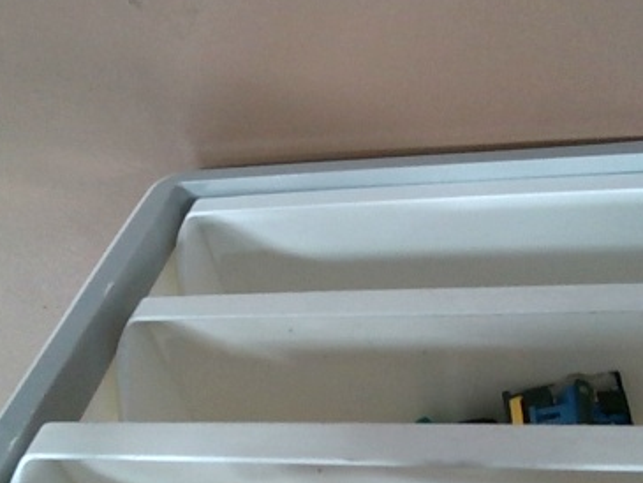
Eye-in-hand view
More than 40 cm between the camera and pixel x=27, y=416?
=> no
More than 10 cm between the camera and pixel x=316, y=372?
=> yes
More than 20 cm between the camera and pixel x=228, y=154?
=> yes
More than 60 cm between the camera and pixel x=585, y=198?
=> no
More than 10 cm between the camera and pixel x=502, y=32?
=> yes
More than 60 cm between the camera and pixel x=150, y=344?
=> no
